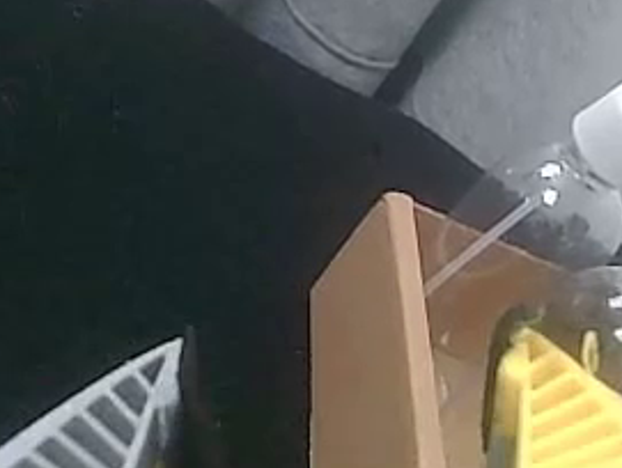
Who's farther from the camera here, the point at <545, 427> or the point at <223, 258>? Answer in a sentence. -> That would be the point at <223, 258>.
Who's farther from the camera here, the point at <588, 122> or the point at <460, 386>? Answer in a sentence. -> That would be the point at <460, 386>.
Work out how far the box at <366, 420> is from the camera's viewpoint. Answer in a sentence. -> That's 27.5cm.
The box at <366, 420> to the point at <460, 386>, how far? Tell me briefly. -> 7.6cm or so.
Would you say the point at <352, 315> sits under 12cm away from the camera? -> No
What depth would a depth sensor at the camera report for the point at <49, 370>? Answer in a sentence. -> It's roughly 28.0cm from the lens.
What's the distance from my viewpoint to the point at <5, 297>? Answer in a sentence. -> That's 29.0cm.
